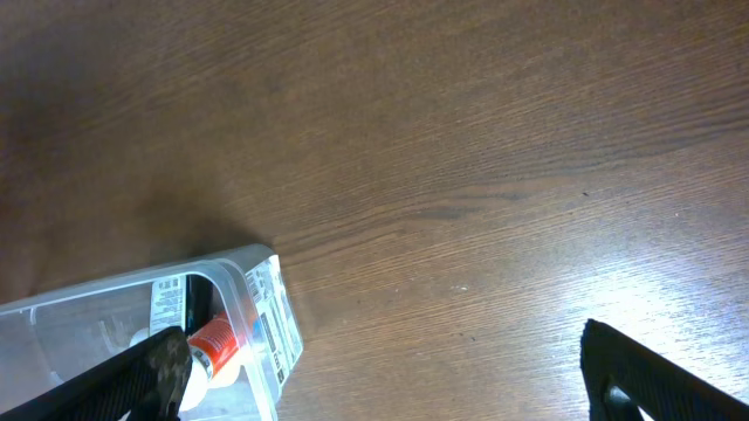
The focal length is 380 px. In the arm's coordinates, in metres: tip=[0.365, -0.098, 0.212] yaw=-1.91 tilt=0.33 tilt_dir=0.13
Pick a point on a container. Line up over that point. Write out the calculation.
Container: pixel (71, 326)
Going straight down, the gripper lands at: (413, 215)
Error right in the image ≈ -0.348 m
Error up in the image ≈ -0.128 m
Image right, in the arm's axes = (cos(yaw), sin(yaw)) = (cos(-1.91), sin(-1.91)) = (-0.333, -0.943)
Image up, in the arm's axes = (-sin(yaw), cos(yaw)) = (0.943, -0.333)
Move = error right · image right + error up · image up = -0.348 · (-0.333, -0.943) + (-0.128) · (0.943, -0.333) = (-0.005, 0.371) m
New position = tip + move = (0.365, -0.098) + (-0.005, 0.371) = (0.360, 0.273) m
Distance to move = √((-0.005)² + 0.371²) = 0.371 m
Lined up before moving (within 0.02 m)? 0.371 ≥ 0.02, so no
